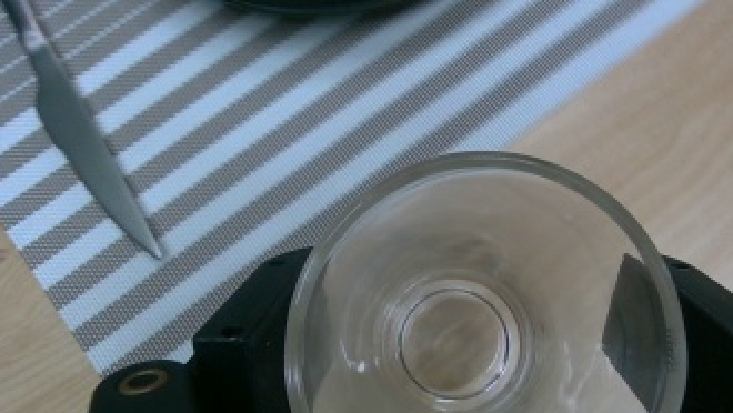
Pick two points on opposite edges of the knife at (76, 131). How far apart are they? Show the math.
Physical size ≈ 2.0 cm
Opposite edges: (55, 143), (95, 122)
Size in the image = √((95 − 55)² + (143 − 122)²) = 45 px
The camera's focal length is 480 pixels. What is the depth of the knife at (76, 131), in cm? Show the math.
Depth = focal length × physical size ÷ size in the image = 480 × 2.0 ÷ 45 = 21.3 cm
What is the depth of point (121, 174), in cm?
21.5
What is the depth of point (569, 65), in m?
0.220
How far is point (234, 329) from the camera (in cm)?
7.3
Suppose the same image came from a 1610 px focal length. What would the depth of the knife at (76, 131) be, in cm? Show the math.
Depth = focal length × physical size ÷ size in the image = 1610 × 2.0 ÷ 45 = 71.6 cm
